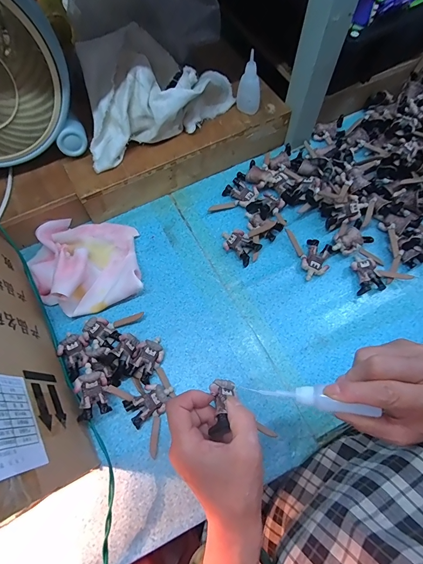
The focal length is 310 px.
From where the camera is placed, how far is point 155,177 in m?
0.465

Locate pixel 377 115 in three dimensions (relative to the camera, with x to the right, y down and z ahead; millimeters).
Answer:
(285, -284, 550)

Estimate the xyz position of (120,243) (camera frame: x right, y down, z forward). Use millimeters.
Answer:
(-133, -56, 446)

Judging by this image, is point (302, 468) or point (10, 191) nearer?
point (302, 468)

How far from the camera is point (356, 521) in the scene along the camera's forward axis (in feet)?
0.706

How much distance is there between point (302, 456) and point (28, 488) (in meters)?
0.283

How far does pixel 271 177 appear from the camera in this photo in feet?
1.563

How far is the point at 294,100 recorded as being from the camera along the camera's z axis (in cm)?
48.6

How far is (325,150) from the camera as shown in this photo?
0.523 meters

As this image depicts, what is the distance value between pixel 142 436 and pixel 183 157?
1.257 feet

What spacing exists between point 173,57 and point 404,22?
337mm

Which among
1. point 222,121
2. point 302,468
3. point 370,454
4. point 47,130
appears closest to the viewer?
point 370,454

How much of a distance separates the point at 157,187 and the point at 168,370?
0.282m

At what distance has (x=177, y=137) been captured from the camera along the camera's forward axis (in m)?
0.469

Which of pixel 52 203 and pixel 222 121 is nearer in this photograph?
pixel 52 203

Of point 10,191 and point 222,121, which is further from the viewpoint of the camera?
point 222,121

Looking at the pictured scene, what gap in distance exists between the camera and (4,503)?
0.183m

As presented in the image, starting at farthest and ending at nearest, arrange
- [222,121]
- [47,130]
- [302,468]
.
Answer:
[222,121] > [47,130] > [302,468]

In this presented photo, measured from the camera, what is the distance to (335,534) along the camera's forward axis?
221 mm

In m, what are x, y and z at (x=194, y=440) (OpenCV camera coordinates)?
(-0.014, 0.133, 0.249)

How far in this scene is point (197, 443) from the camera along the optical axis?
0.814ft

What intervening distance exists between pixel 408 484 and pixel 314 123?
0.517 meters

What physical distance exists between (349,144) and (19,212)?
52.3 centimetres
